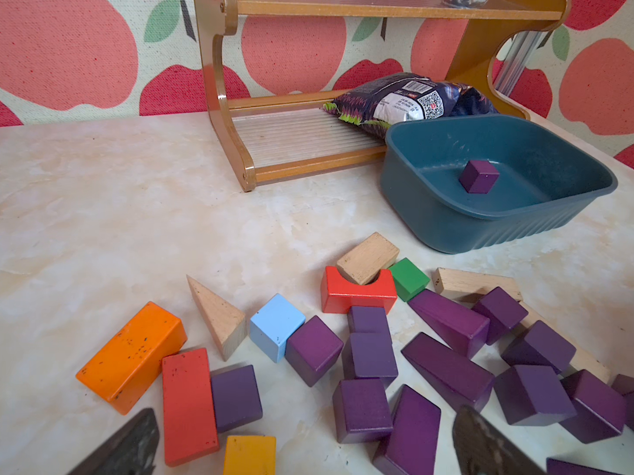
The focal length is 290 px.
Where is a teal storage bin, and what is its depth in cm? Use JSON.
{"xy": [551, 179], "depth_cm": 36.1}
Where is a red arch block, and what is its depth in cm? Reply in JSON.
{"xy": [343, 293], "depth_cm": 23.4}
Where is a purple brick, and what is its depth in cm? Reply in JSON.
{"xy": [407, 450], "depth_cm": 17.4}
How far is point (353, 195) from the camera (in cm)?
36.2
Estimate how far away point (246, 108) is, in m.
0.438
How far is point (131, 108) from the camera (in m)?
0.451
